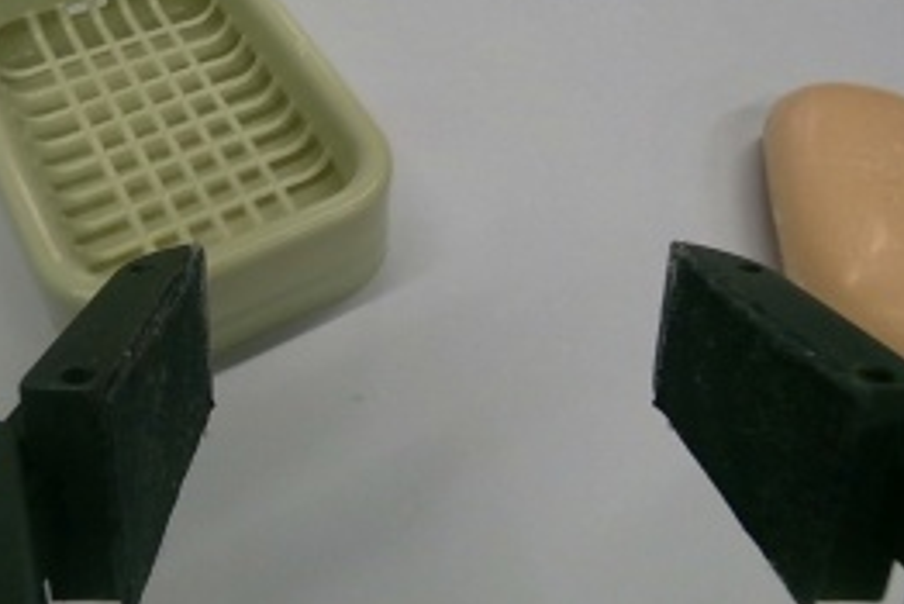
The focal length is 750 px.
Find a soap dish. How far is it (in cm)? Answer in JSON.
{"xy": [160, 122], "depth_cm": 19.9}
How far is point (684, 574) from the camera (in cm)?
15.7
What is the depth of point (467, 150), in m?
0.223
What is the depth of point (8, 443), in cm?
6.7
